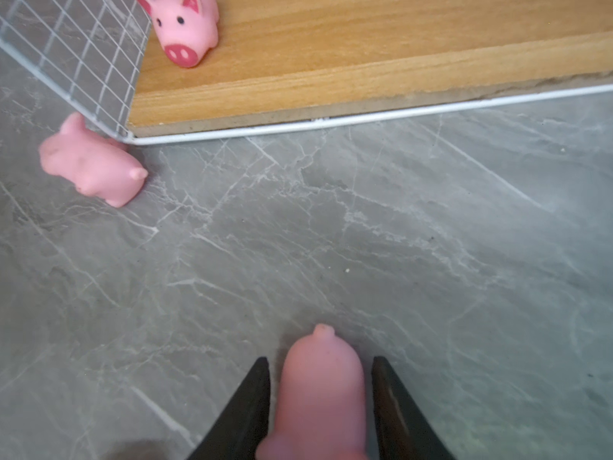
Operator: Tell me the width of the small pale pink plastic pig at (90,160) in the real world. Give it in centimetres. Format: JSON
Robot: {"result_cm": 2.7}
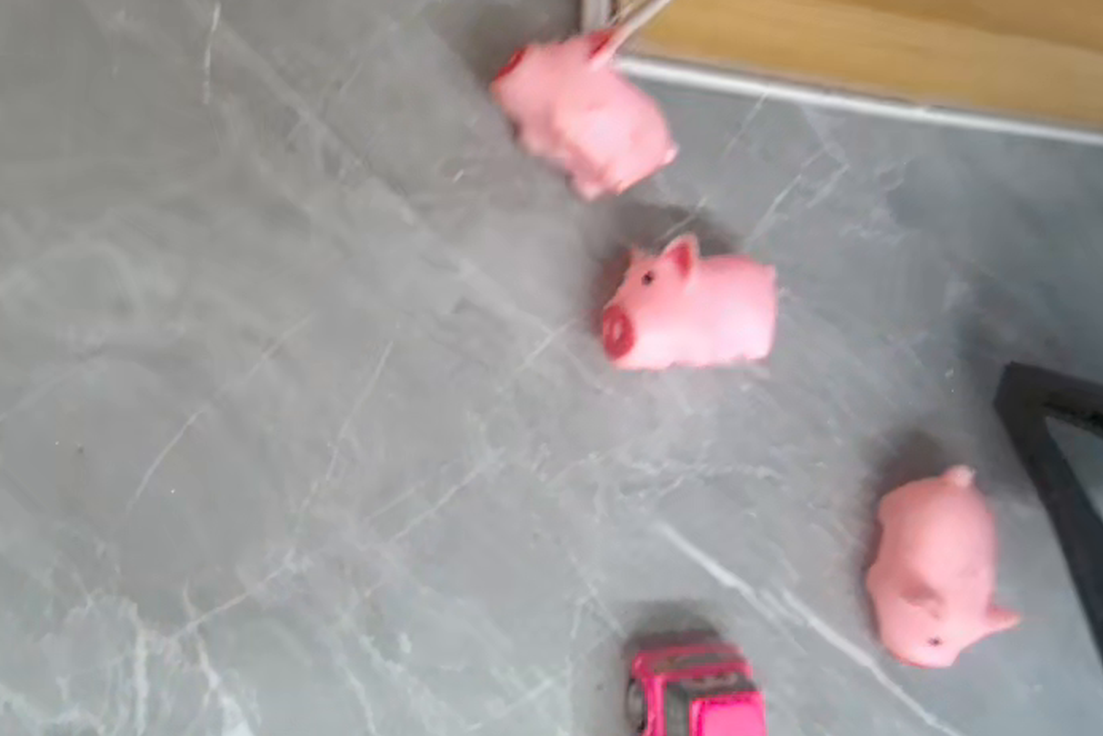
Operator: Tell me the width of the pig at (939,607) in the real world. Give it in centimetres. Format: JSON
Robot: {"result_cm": 3.4}
